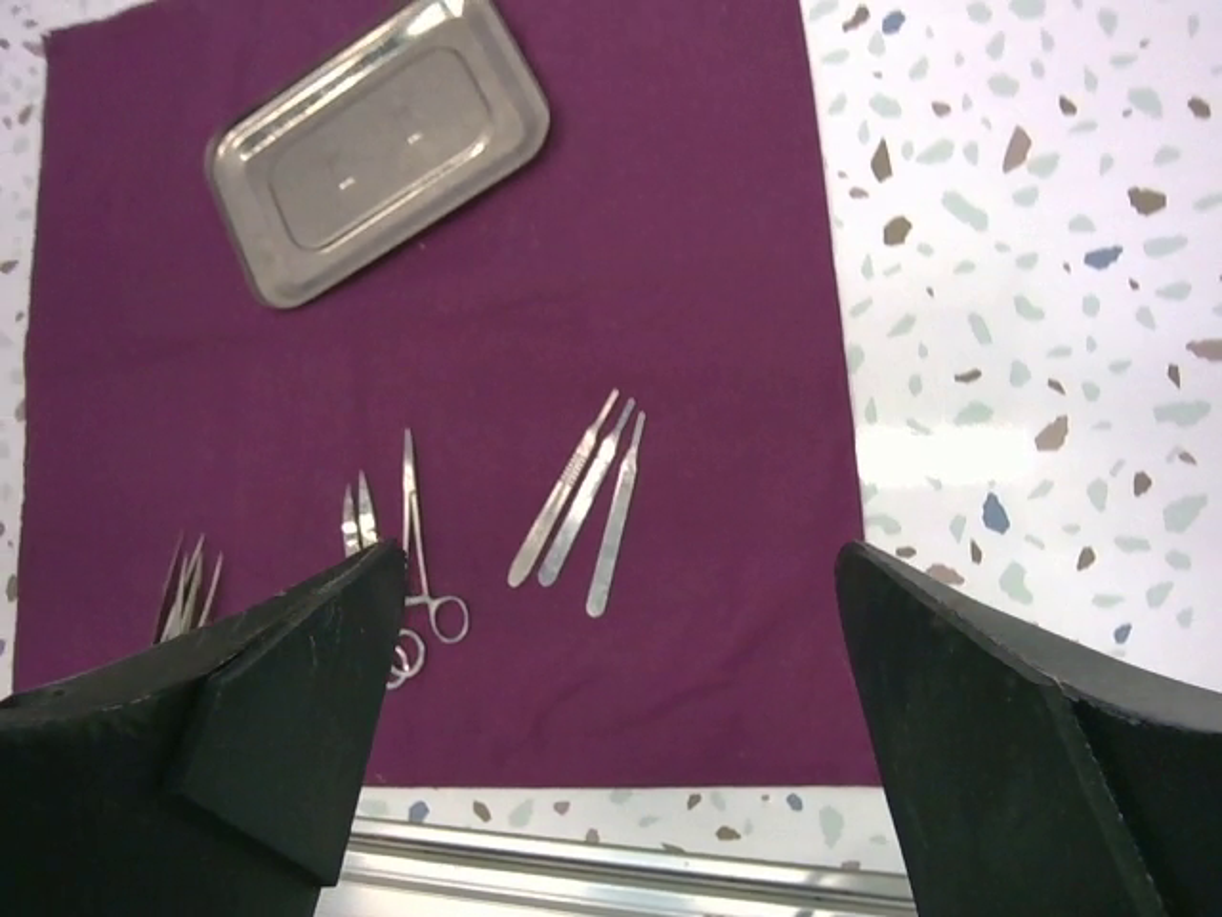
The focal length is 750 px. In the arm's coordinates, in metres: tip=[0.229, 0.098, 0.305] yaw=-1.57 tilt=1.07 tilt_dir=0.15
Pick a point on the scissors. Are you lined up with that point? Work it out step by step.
Scissors: at (358, 526)
Going straight down, the gripper lands at: (755, 590)
Error right in the image: about -0.257 m
Error up in the image: about 0.042 m
Image right, in the arm's axes = (cos(yaw), sin(yaw)) = (cos(-1.57), sin(-1.57)) = (0.001, -1.000)
Image up, in the arm's axes = (-sin(yaw), cos(yaw)) = (1.000, 0.001)
Move = error right * image right + error up * image up = -0.257 * (0.001, -1.000) + 0.042 * (1.000, 0.001) = (0.042, 0.257) m
Goal = tip + move = (0.229, 0.098) + (0.042, 0.257) = (0.271, 0.355) m
Distance to move = sqrt(0.042^2 + 0.257^2) = 0.260 m
Lined up (within 0.02 m)? 0.260 >= 0.02, so no
